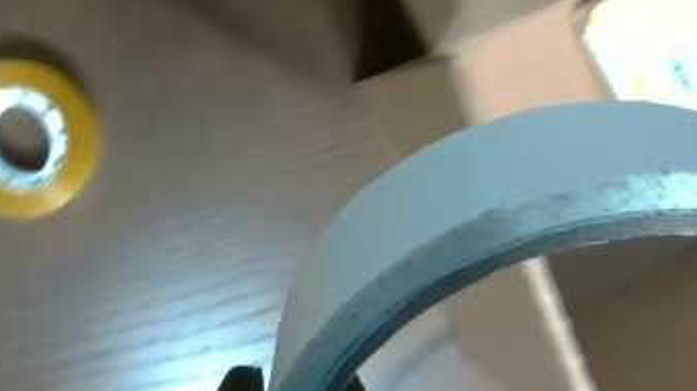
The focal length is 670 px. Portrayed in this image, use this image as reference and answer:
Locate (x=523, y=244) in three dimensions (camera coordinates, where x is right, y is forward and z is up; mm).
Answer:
(18, 70, -5)

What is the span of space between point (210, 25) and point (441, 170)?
0.640 feet

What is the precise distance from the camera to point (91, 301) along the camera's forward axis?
258mm

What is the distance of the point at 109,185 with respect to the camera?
0.25 m

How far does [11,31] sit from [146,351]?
13.6 cm

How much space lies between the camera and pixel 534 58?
0.953 feet

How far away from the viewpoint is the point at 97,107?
250mm

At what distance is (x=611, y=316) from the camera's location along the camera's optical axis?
297 mm

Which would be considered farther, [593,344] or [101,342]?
[593,344]

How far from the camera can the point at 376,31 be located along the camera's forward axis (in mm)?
274

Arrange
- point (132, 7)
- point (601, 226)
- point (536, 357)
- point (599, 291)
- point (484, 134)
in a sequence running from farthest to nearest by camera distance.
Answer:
point (599, 291)
point (132, 7)
point (536, 357)
point (484, 134)
point (601, 226)

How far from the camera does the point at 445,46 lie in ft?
0.59

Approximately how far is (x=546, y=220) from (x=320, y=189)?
208mm

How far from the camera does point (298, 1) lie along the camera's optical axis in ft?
0.87

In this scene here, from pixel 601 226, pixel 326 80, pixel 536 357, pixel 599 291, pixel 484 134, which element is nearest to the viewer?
pixel 601 226

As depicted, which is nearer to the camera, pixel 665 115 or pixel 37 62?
pixel 665 115

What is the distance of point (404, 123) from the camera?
0.842ft

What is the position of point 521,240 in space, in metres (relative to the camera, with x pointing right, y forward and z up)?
(0.017, 0.070, -0.005)

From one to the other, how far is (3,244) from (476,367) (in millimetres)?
204

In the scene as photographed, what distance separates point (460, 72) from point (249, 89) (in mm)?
107

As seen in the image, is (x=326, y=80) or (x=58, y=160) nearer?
(x=58, y=160)

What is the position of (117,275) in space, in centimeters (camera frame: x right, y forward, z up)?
(-9.2, 25.9, -3.2)
